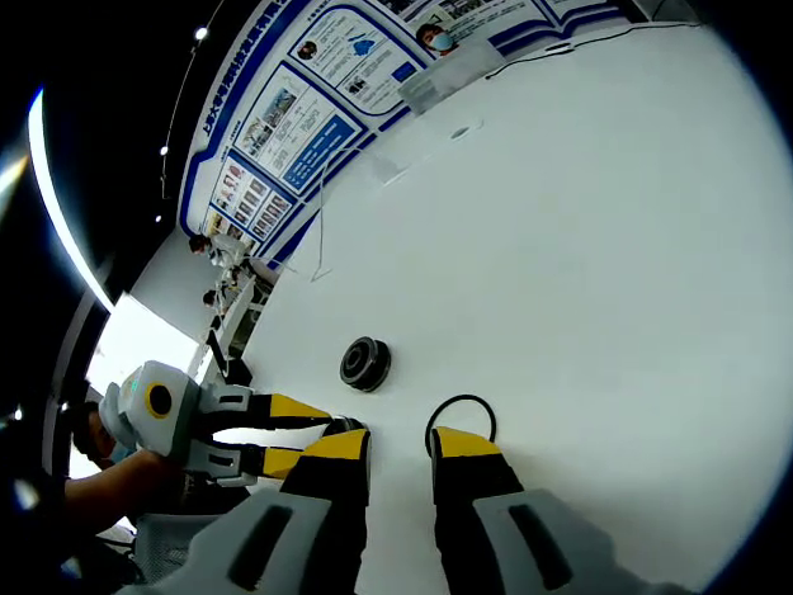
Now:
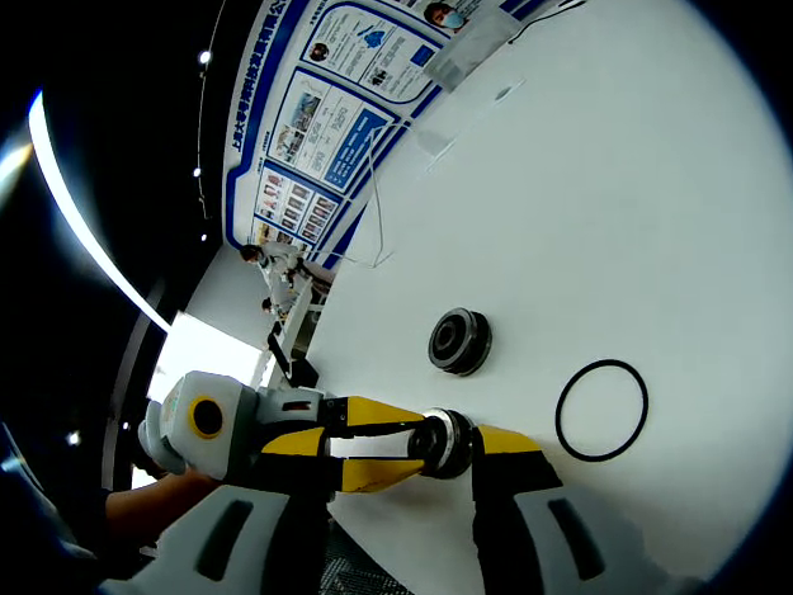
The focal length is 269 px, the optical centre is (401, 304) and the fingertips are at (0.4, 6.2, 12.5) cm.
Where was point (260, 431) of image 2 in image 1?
[201, 418]
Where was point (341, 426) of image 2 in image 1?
[264, 418]
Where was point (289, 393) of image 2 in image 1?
[226, 388]
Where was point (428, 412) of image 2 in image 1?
[335, 416]
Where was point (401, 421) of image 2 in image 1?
[311, 417]
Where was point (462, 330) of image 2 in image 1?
[366, 355]
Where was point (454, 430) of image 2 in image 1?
[356, 431]
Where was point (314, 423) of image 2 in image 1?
[244, 413]
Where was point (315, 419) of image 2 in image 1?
[245, 410]
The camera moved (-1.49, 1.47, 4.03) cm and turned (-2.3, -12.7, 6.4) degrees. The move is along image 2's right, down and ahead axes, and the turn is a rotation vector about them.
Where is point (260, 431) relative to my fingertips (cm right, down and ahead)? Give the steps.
Match in image 1: (201, 418)
Lens distortion: too large to triangulate
Depth by eye: about 15.1 cm
Right of the camera: about -9.6 cm
Down from the camera: about 8.7 cm
Offset = (right, down, depth) - fingertips = (-9.6, 8.7, 15.1) - (0.4, 6.2, 12.5) = (-10.0, 2.5, 2.6) cm
Between the fingers? no
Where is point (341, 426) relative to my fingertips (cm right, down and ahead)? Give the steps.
Match in image 1: (264, 418)
Lens distortion: too large to triangulate
Depth by eye: about 14.6 cm
Right of the camera: about -3.5 cm
Down from the camera: about 7.3 cm
Offset = (right, down, depth) - fingertips = (-3.5, 7.3, 14.6) - (0.4, 6.2, 12.5) = (-3.9, 1.1, 2.1) cm
Between the fingers? no
